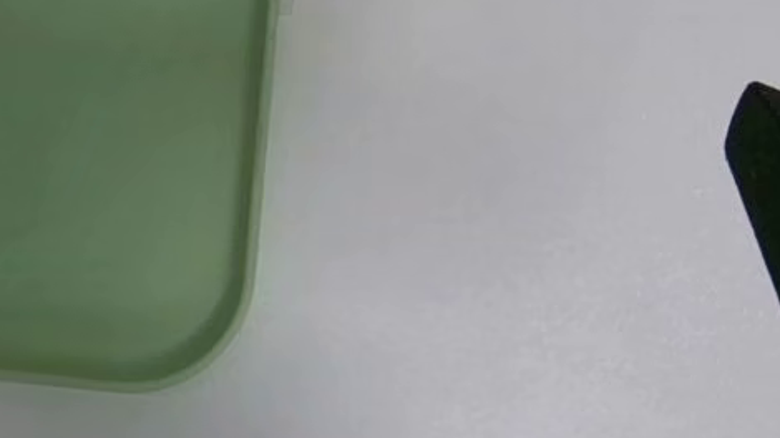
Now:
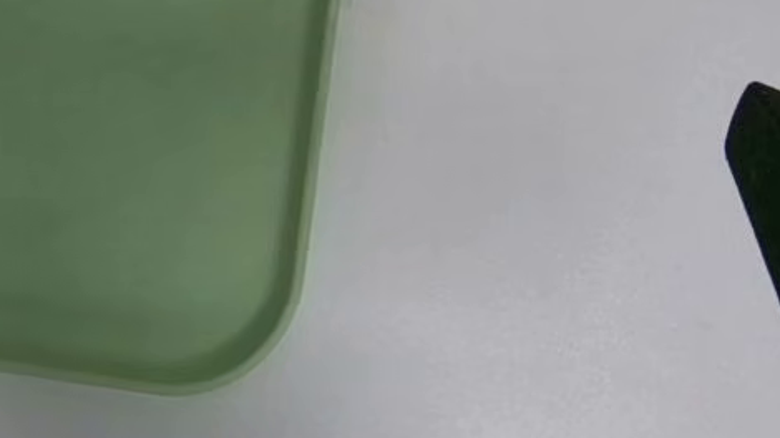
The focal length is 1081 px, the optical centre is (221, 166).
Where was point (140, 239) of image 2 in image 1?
[98, 245]
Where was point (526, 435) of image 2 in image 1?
[478, 419]
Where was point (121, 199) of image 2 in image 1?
[79, 208]
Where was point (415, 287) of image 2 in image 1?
[365, 281]
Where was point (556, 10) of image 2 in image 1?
[490, 9]
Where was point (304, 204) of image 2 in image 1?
[255, 205]
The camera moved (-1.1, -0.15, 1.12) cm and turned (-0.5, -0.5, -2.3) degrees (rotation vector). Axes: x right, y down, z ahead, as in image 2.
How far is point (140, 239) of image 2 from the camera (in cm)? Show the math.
Same point in image 1: (98, 245)
Lens distortion: small
With the camera's turn undone = (98, 245) rotated by (0.5, 0.5, 2.3) degrees = (105, 231)
Parallax in x = 105 - 140 = -35 px
Pixels from centre = 105 - 221 = -116 px
Depth = (focal length * move right - pixels from centre * move ahead) / parallax = (1081 * (-1.1) - (-116) * 1.12) / (-35) = (-1189.1 - (-129.92)) / (-35) = -1059.18 / (-35) = 30.3 cm
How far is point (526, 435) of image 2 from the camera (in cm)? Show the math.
Same point in image 1: (478, 419)
Lens distortion: small
With the camera's turn undone = (478, 419) rotated by (0.5, 0.5, 2.3) degrees = (477, 420)
Parallax in x = 477 - 526 = -49 px
Pixels from centre = 477 - 221 = 256 px
Depth = (focal length * move right - pixels from centre * move ahead) / parallax = (1081 * (-1.1) - 256 * 1.12) / (-49) = (-1189.1 - 286.72) / (-49) = -1475.82 / (-49) = 30.1 cm
